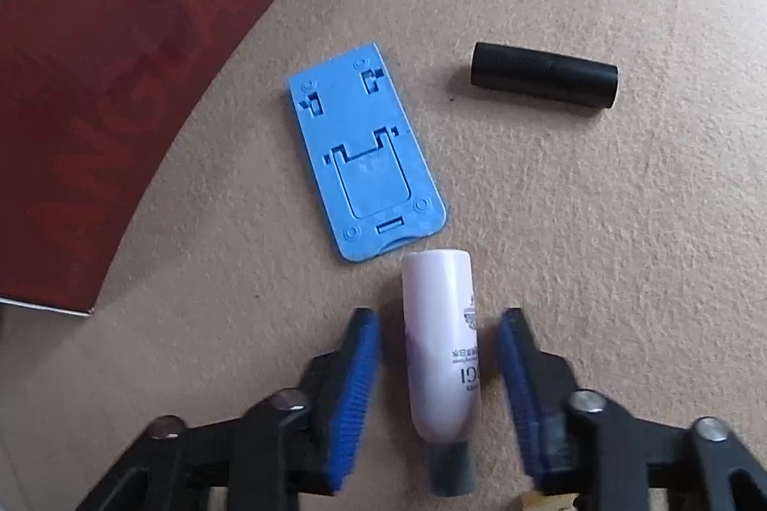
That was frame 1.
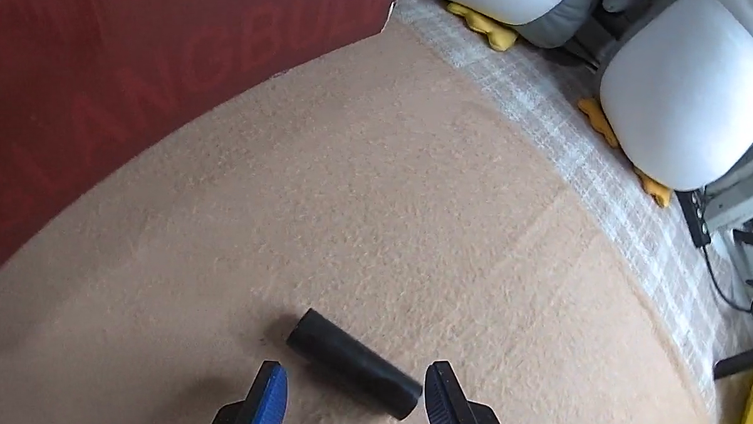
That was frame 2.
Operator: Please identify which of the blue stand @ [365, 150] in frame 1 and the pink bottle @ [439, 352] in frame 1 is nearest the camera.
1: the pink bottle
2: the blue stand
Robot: 1
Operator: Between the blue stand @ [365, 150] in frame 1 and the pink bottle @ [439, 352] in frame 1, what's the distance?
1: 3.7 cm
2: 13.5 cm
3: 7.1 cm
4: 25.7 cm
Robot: 3
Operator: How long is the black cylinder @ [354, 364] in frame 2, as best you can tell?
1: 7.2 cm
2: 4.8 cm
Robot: 2
